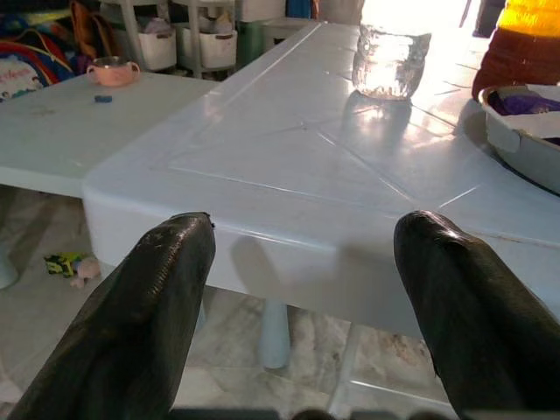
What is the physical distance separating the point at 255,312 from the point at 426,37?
2.637 feet

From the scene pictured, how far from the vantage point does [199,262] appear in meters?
0.093

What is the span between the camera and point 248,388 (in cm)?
79.6

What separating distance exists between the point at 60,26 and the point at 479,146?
1463mm

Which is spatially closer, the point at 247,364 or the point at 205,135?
the point at 205,135

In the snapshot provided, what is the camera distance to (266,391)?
0.793 meters

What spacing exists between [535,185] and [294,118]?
0.533ft

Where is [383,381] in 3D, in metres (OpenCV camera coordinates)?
(0.242, 0.408, 0.839)

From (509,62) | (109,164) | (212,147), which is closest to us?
(109,164)

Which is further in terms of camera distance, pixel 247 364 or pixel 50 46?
pixel 50 46

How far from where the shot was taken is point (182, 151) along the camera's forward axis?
0.671 ft

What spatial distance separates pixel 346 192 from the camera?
184 millimetres

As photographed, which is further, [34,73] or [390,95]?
[34,73]

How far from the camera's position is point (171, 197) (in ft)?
0.539

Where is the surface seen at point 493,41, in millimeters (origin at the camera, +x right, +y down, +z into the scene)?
(187, -150, 312)

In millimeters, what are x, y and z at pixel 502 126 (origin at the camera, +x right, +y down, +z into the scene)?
(132, -50, 210)

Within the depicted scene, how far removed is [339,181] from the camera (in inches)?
7.64

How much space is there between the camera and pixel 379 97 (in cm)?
32.6

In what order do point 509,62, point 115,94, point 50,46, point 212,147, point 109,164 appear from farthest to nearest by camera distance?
point 50,46 > point 115,94 > point 509,62 > point 212,147 > point 109,164

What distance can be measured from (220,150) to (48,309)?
94.4 centimetres

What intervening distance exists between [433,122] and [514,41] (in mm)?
97

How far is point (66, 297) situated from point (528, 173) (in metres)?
1.057

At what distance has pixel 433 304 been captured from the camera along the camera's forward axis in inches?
3.09
